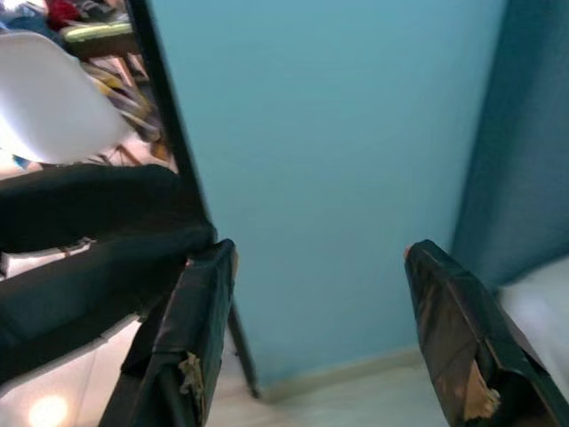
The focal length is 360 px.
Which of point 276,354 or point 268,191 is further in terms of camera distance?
point 276,354

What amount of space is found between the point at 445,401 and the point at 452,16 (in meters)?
0.51

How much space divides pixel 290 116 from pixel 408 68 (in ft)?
0.57

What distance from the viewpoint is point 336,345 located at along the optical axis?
2.753ft

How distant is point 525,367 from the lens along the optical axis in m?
0.06

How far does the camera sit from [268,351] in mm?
812

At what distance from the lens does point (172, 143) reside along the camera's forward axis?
0.50 metres

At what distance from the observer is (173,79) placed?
448mm

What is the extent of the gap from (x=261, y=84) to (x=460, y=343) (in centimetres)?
44.2

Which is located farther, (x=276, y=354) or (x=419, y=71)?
(x=276, y=354)

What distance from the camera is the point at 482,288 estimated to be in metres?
0.07

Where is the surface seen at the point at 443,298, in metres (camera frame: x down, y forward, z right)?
(0.020, 0.080, 0.036)

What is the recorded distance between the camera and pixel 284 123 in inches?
19.87

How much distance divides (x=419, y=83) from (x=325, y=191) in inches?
8.20

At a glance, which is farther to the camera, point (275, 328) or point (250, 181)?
point (275, 328)

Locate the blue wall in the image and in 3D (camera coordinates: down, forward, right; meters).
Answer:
(339, 160), at (-0.073, 0.555, 0.084)

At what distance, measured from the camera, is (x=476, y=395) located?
0.07m

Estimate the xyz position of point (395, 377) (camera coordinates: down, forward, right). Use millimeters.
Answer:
(404, 856, 264)
